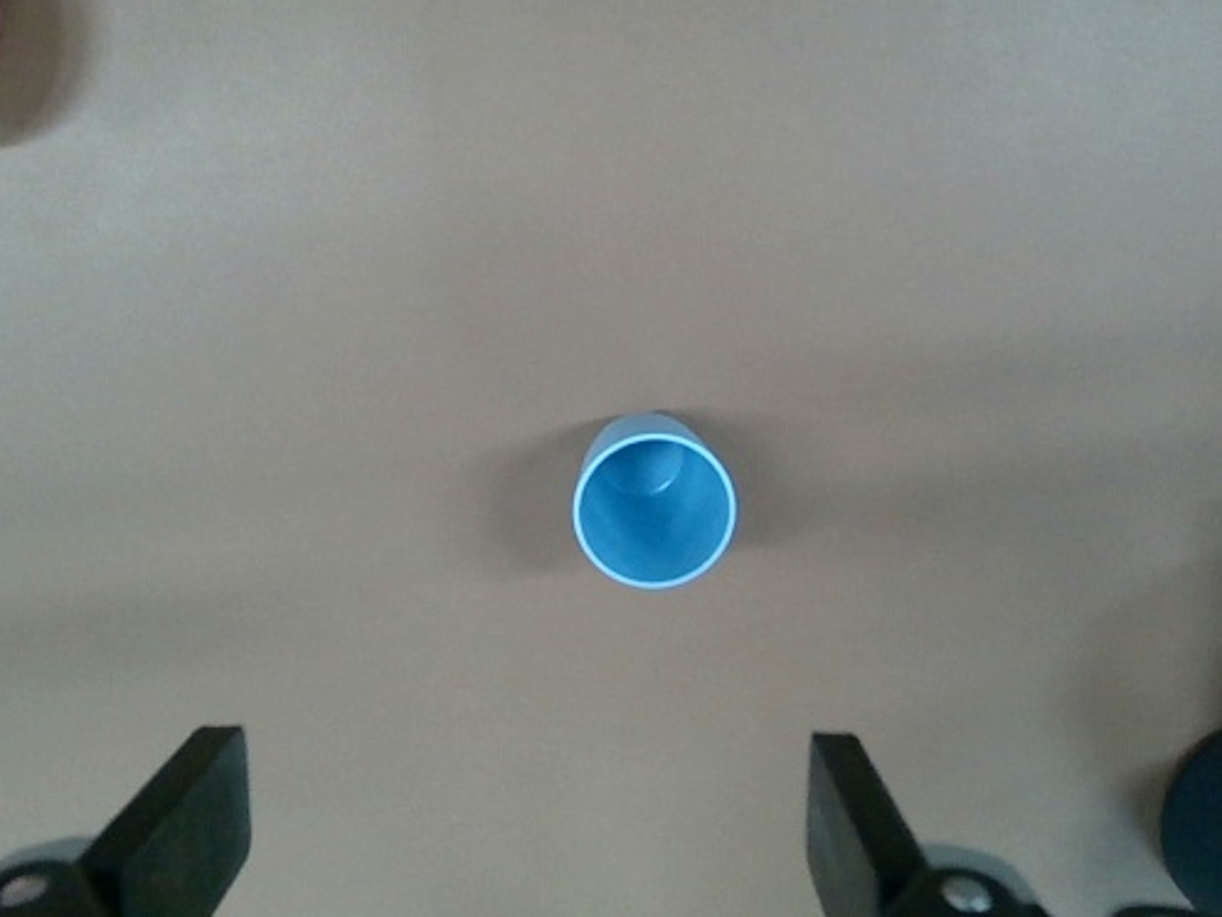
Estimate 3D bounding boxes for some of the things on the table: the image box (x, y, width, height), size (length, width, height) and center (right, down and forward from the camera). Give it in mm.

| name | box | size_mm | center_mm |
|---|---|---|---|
| blue cup | [572, 414, 165, 175] | [83, 77, 97] | [22, 12, 515] |

